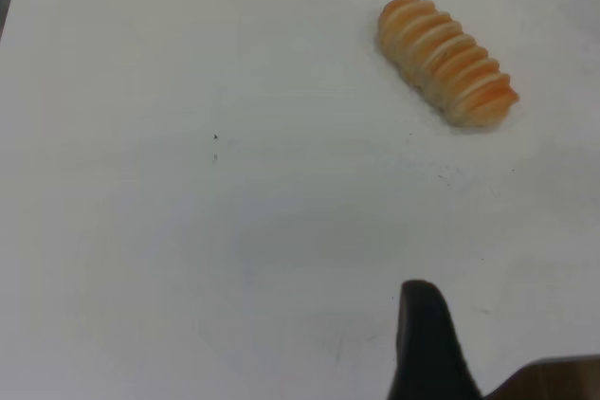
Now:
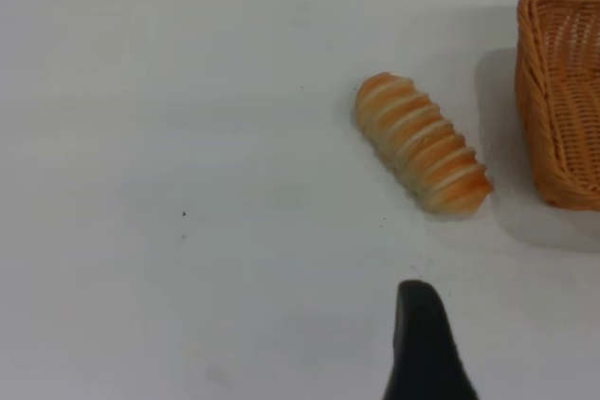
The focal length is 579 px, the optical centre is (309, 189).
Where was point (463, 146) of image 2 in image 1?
[485, 57]
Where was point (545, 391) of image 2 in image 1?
[575, 288]
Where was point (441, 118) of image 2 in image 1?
[462, 34]
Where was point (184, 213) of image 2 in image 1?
[215, 136]
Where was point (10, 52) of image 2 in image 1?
[48, 1]
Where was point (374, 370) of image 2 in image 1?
[404, 272]
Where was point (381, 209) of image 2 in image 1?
[406, 127]
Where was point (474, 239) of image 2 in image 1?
[499, 150]
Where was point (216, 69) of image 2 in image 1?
[241, 7]
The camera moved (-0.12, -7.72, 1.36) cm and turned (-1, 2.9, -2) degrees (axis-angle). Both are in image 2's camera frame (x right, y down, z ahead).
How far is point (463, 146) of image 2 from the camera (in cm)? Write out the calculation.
In image 1: (485, 57)
Lens distortion: small
Corrected for the turn = (485, 57) rotated by (1, -2.9, 2) degrees = (459, 54)
Disparity in y = 54 - 146 = -92 px
Pixels from centre = 54 - 189 = -135 px
Depth = (focal length * move down - pixels from centre * move ahead) / disparity = (579 * (-7.72) - (-135) * 1.36) / (-92) = (-4469.88 - (-183.6)) / (-92) = -4286.28 / (-92) = 46.6 cm
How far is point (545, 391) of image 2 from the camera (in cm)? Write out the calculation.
In image 1: (575, 288)
Lens distortion: small
Corrected for the turn = (575, 288) rotated by (1, -2.9, 2) degrees = (536, 284)
Disparity in y = 284 - 391 = -107 px
Pixels from centre = 284 - 189 = 95 px
Depth = (focal length * move down - pixels from centre * move ahead) / disparity = (579 * (-7.72) - 95 * 1.36) / (-107) = (-4469.88 - 129.2) / (-107) = -4599.08 / (-107) = 43.0 cm
